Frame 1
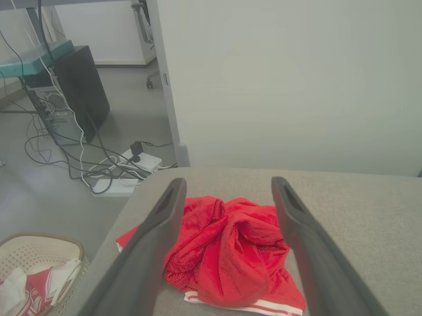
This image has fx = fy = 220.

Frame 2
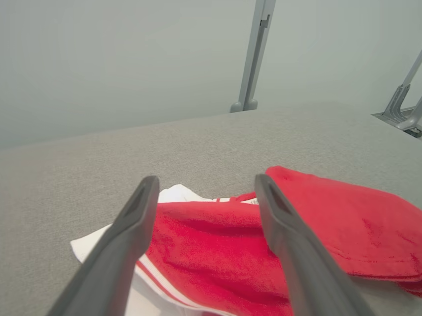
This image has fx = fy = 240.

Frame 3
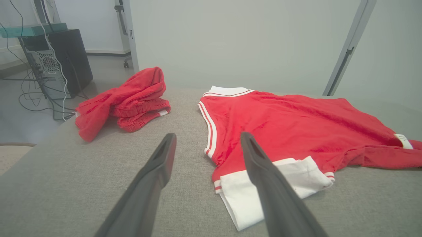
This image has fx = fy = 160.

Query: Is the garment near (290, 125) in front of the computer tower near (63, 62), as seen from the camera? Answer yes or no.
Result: Yes
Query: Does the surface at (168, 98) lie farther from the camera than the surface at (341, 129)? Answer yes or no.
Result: Yes
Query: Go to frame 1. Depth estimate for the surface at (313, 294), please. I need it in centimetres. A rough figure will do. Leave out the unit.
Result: 6
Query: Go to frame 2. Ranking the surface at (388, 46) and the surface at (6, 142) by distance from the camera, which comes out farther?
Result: surface at (388, 46)
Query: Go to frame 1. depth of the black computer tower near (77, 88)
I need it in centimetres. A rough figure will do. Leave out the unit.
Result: 137
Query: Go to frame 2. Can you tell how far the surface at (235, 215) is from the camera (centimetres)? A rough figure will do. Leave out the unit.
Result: 20
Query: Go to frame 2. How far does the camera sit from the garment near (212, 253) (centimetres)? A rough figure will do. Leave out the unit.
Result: 19
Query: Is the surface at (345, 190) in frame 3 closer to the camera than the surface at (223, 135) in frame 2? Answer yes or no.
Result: Yes
